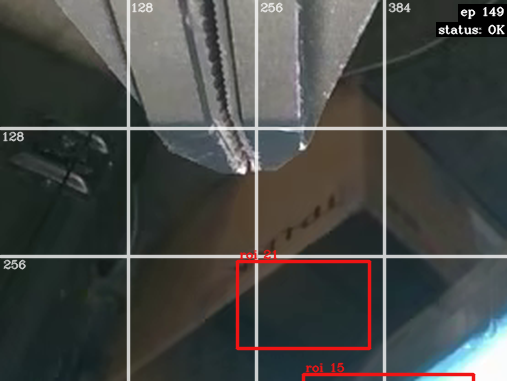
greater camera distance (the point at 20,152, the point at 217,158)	point at 20,152
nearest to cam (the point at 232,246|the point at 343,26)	point at 343,26
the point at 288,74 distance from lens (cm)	7.7
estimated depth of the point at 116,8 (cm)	7.2
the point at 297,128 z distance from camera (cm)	8.6
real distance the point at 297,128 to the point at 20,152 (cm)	76.8
